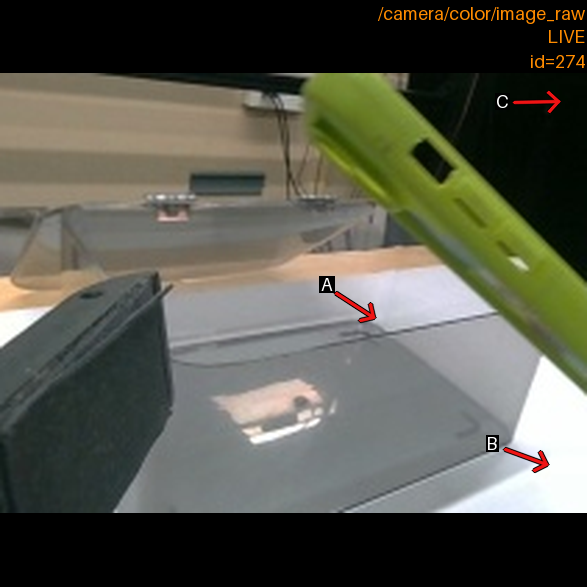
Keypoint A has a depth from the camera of 47.5 cm.
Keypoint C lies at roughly 148.3 cm from the camera.
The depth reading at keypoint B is 34.0 cm.
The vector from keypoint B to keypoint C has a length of 140.5 cm.
